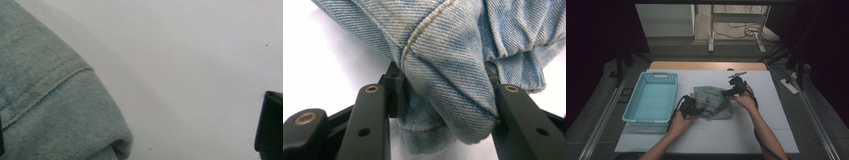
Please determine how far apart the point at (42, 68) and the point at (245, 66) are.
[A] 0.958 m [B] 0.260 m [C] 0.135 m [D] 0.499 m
[C] 0.135 m

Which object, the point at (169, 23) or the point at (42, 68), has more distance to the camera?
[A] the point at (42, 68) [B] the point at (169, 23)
[B] the point at (169, 23)

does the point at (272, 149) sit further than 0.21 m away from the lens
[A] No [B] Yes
[A] No

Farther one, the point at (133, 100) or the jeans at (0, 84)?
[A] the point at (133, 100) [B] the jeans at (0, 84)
[A] the point at (133, 100)

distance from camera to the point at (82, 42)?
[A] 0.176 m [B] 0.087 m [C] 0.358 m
[A] 0.176 m

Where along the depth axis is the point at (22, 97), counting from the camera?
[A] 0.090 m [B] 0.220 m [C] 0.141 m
[A] 0.090 m

